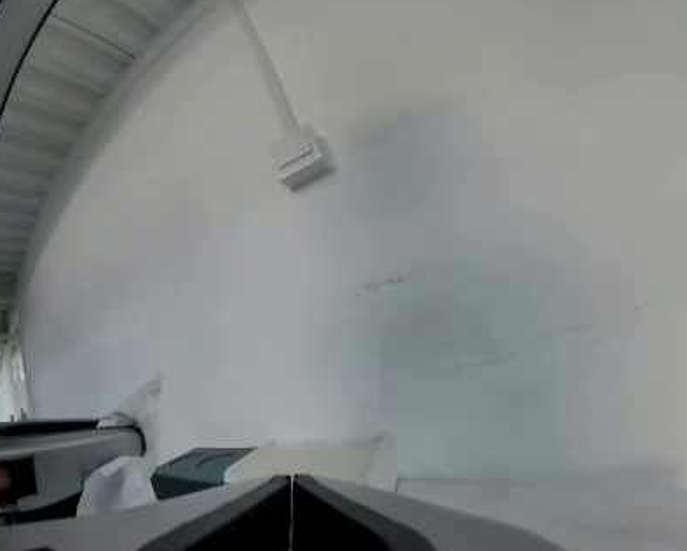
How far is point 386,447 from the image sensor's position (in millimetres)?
327

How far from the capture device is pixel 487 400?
13.09 inches

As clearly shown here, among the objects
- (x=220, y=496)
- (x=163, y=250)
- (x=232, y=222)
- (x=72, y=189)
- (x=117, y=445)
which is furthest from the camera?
(x=72, y=189)

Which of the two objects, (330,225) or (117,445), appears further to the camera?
(330,225)

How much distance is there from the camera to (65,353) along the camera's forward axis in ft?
2.385

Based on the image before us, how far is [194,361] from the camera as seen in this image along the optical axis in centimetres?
49.8

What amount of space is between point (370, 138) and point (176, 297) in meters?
0.521

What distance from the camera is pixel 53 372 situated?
0.778 m

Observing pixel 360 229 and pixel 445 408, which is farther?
pixel 360 229

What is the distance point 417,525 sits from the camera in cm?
5.3

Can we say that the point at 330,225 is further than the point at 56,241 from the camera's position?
No

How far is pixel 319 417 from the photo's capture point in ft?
1.308

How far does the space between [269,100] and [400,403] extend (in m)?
0.642

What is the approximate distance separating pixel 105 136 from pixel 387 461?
1429 mm

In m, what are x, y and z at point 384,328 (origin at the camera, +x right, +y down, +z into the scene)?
(0.063, 0.078, 0.394)

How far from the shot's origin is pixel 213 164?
1.829ft

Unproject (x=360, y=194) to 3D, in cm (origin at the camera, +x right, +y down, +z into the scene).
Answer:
(2.8, -13.1, 43.7)

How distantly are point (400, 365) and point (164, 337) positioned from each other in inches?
21.56

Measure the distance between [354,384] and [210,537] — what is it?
0.373 metres

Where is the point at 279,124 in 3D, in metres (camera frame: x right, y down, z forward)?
(-0.115, -0.311, 0.511)

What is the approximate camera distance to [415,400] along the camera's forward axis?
362 millimetres

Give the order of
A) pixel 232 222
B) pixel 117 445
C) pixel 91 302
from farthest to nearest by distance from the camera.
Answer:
pixel 91 302, pixel 232 222, pixel 117 445

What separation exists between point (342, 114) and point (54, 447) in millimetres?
565
